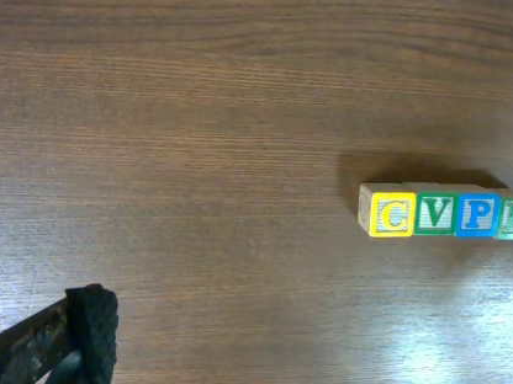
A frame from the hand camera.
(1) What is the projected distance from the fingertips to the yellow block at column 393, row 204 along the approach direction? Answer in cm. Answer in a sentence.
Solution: Depth-wise, along the approach, the yellow block at column 393, row 204 lies in front of the fingers by 15.2 cm.
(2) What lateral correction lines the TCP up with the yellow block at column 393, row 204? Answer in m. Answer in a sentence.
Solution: To line the gripper up with the yellow block at column 393, row 204, it needs to move 0.053 m right.
